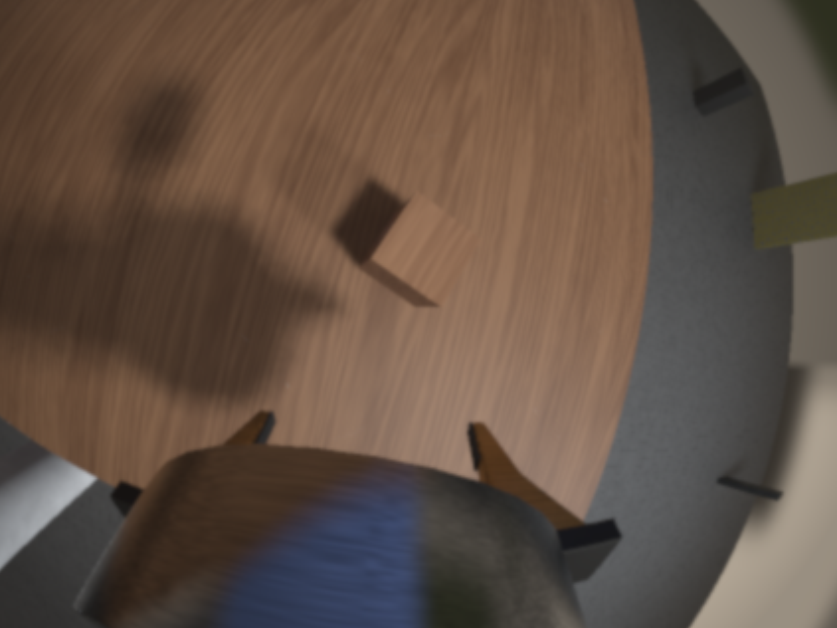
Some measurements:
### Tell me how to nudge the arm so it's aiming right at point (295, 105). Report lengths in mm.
47 left, 103 up

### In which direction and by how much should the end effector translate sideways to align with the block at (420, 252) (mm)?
15 right

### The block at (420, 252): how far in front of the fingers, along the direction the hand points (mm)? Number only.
56

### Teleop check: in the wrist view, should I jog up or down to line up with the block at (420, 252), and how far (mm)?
36 up

